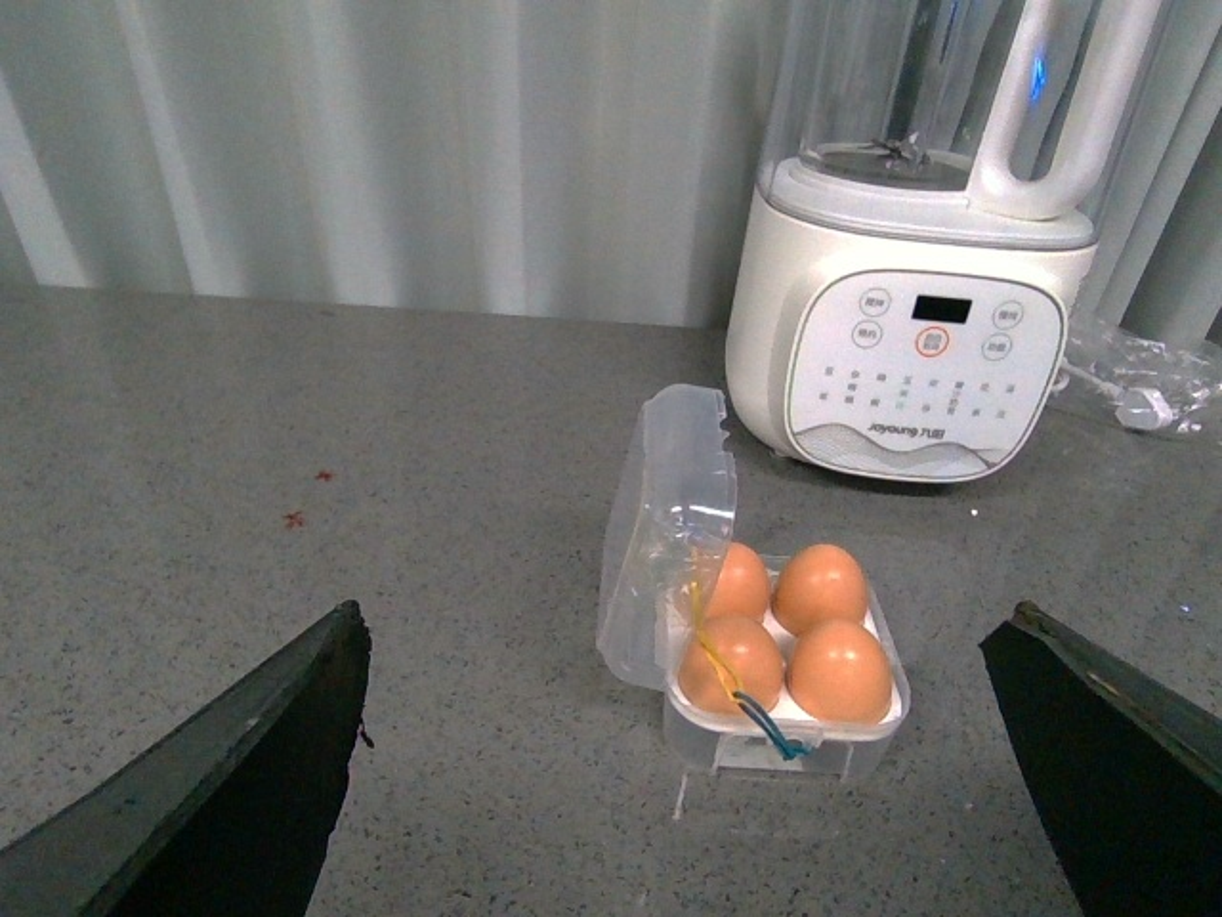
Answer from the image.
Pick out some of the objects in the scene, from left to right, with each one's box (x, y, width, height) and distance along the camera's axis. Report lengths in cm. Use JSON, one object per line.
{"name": "clear plastic egg container", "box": [596, 386, 315, 393], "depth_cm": 23.5}
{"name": "brown egg", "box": [678, 617, 107, 97], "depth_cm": 28.9}
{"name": "brown egg", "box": [703, 543, 68, 78], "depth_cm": 33.1}
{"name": "white blender", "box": [727, 0, 434, 481], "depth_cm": 41.3}
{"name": "brown egg", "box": [771, 544, 98, 92], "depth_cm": 33.1}
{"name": "brown egg", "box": [787, 619, 105, 105], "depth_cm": 28.9}
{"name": "clear plastic bag", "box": [1048, 315, 174, 130], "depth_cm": 61.2}

